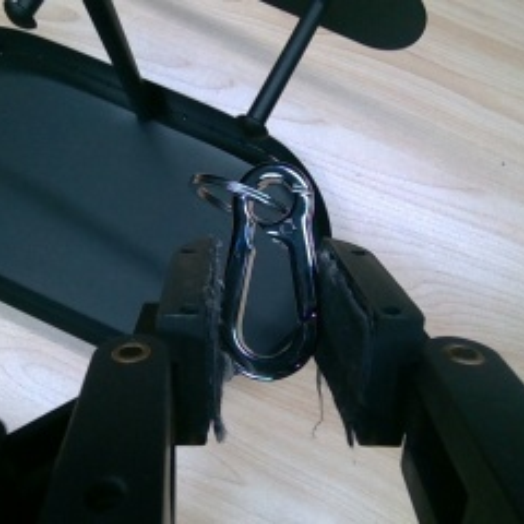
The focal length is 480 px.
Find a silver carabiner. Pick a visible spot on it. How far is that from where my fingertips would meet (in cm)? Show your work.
Where the fingertips would meet: at (268, 289), depth ≈ 11.2 cm
Silver carabiner: at (265, 365), depth ≈ 10.0 cm
Ahead = object depth - fingertip depth = 10.0 - 11.2 = -1.2 cm
Right of the fingertips ≈ -0.2 cm
Down from the fingertips ≈ 1.5 cm
Distance = sqrt(ahead^2 + right^2 + down^2) = sqrt((-1.2)^2 + (-0.2)^2 + 1.5^2) = 1.9 cm
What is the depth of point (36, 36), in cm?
29.8
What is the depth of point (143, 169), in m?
0.309
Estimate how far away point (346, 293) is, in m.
0.087
